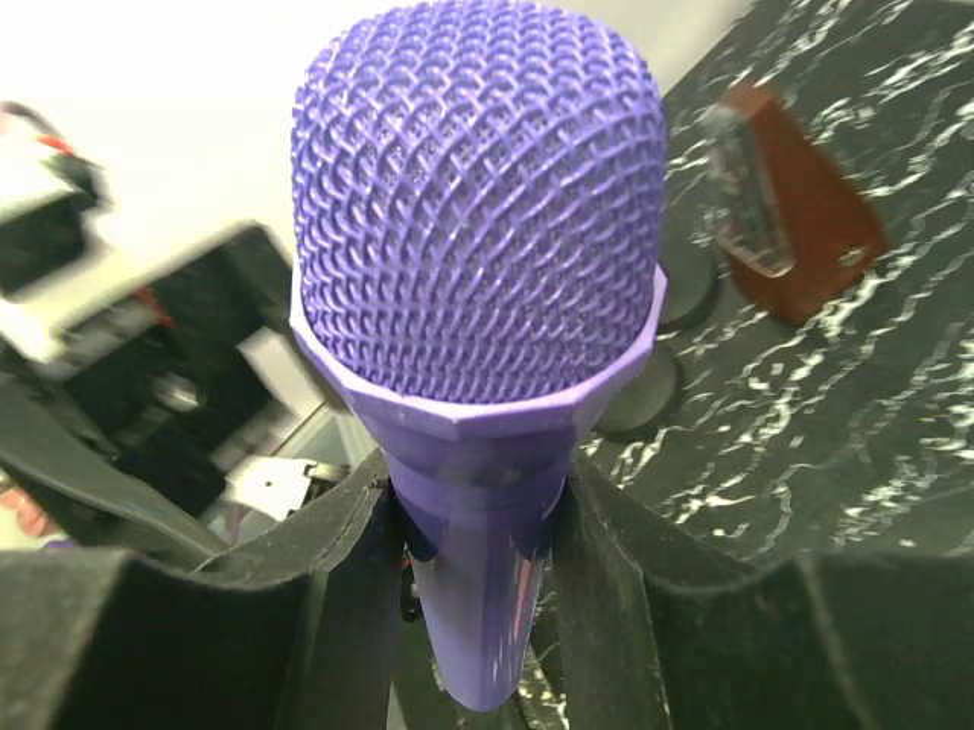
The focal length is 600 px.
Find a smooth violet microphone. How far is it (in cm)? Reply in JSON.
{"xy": [478, 140], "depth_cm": 5.6}
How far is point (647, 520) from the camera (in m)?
0.091
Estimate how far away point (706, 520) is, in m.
0.489
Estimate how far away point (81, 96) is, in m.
0.584
